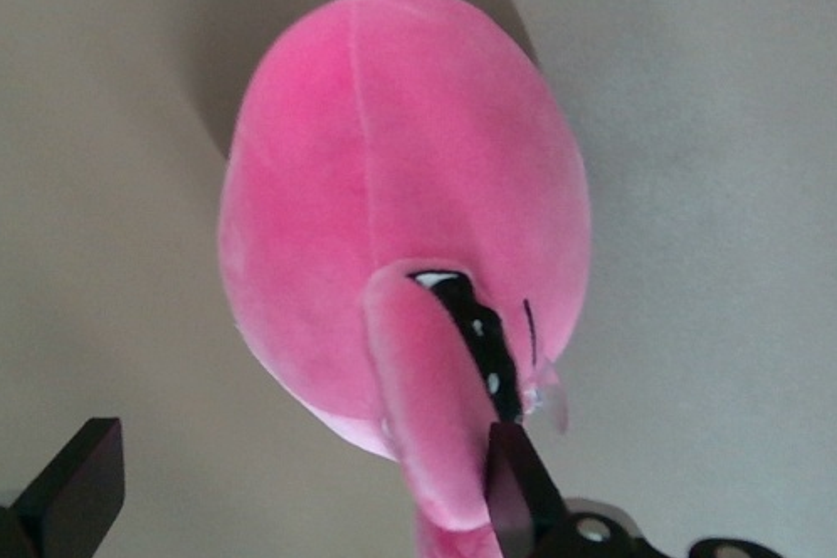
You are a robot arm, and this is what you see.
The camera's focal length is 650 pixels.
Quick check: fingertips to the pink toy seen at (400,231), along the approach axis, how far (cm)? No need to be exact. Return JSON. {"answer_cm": 2}
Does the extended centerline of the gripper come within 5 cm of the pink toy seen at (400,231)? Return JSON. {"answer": false}
